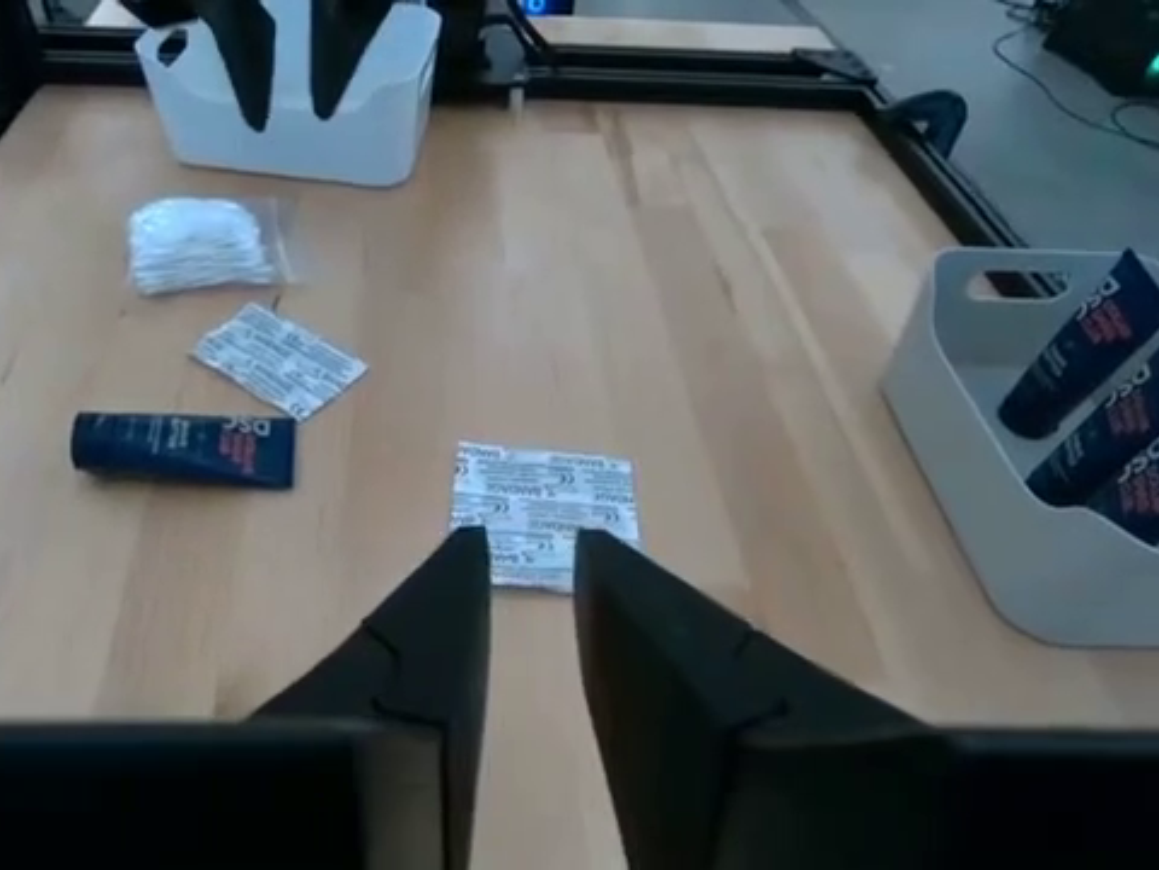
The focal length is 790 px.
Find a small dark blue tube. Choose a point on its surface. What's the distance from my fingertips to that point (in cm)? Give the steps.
Where the fingertips would meet: at (540, 564), depth ≈ 10.9 cm
Small dark blue tube: at (235, 450), depth ≈ 38.3 cm
Ahead = object depth − fingertip depth = 38.3 − 10.9 = 27.4 cm
Right of the fingertips ≈ -12.2 cm
Down from the fingertips ≈ -0.9 cm
Distance = √(ahead² + right² + down²) = √(27.4² + (-12.2)² + (-0.9)²) = 30.0 cm
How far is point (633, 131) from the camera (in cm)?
65.0
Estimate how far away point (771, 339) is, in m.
0.480
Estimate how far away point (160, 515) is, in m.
0.368
